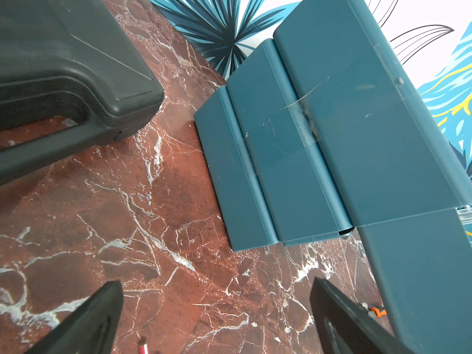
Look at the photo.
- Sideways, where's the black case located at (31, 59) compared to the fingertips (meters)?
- My estimate is 0.124 m to the left.
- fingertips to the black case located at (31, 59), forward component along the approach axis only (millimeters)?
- 89 mm along the approach axis.
